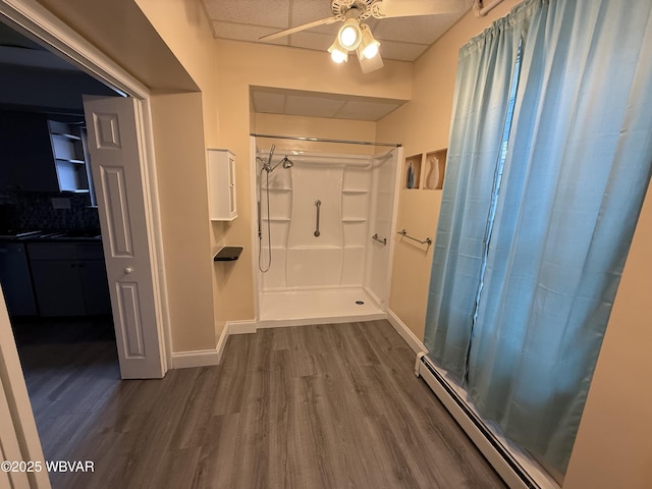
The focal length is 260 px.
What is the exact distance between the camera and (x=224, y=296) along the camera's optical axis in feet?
8.14

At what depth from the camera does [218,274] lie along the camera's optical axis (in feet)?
7.38

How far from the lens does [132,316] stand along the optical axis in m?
1.83

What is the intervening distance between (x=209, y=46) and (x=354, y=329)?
278 centimetres

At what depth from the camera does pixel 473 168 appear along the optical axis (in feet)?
5.07

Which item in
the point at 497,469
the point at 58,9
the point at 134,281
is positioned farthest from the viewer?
the point at 134,281

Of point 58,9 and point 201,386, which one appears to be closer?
point 58,9

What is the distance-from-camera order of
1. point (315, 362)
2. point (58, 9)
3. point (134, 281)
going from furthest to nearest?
1. point (315, 362)
2. point (134, 281)
3. point (58, 9)

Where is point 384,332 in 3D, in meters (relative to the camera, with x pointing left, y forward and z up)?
(-0.62, 2.70, -0.93)

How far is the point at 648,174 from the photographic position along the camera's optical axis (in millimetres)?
832

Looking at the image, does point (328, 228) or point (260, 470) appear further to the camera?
point (328, 228)

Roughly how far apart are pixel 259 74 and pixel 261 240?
1.93 metres

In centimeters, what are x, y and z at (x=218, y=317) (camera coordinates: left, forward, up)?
(95, 226, -64)

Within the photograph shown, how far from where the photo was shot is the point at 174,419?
162cm

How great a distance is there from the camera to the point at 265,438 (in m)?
1.51

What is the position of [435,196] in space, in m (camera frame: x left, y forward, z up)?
(-0.88, 2.06, 0.39)

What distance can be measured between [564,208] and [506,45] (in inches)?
36.7

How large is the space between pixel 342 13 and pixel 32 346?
3.50 metres

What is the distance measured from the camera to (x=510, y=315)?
1.29 m

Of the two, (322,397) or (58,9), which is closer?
(58,9)

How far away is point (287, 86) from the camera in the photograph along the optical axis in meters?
2.18

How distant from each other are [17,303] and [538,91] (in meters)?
4.50

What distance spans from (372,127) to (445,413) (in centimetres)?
313
